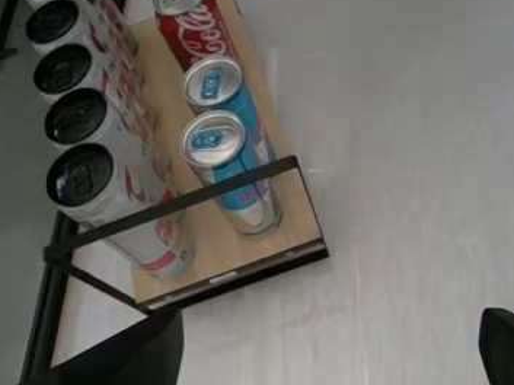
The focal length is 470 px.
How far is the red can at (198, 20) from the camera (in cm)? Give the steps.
Physical span ≈ 5.9 cm
Edges: (164, 33), (220, 12)
Apparent span = √((220 − 164)² + (33 − 12)²) = 60 px
Distance from the camera = focal length × physical span ÷ apparent span = 470 × 5.9 ÷ 60 = 46.2 cm
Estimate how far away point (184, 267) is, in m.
0.462
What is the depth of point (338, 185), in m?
0.523
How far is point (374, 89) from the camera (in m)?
0.565
